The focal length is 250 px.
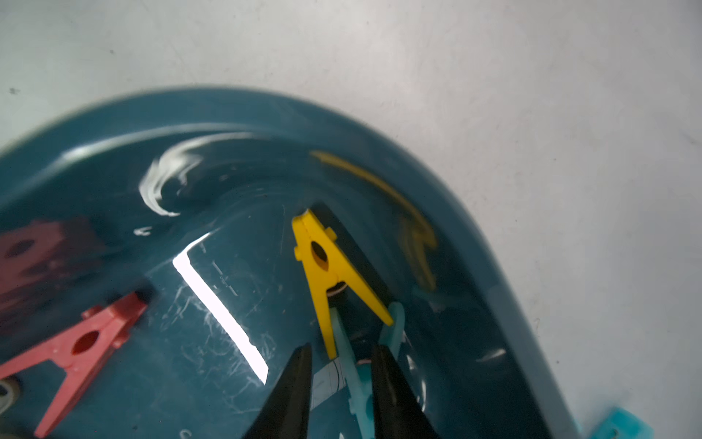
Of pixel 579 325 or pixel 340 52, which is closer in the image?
pixel 340 52

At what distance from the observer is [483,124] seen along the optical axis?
0.106 meters

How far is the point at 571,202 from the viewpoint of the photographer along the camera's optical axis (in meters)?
0.117

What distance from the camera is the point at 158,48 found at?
8.5 centimetres

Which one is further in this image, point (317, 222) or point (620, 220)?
point (620, 220)

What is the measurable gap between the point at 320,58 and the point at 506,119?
0.272ft

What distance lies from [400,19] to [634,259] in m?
0.160

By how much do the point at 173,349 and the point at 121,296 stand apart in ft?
0.090

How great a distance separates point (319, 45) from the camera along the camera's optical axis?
0.093 metres

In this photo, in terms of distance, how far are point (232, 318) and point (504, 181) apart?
130mm

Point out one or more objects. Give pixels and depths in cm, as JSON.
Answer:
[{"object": "yellow pin", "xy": [327, 271], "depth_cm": 9.8}, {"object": "light blue pin", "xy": [357, 384], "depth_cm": 10.3}]

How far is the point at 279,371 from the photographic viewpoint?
10.5 cm

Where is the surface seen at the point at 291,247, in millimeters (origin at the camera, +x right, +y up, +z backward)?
(-22, -11, -100)

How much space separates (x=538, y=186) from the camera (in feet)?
0.373

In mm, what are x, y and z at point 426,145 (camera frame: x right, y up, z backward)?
(34, 29, -104)

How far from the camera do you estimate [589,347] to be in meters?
0.130

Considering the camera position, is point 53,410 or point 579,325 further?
point 579,325

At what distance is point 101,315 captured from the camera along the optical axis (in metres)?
0.088
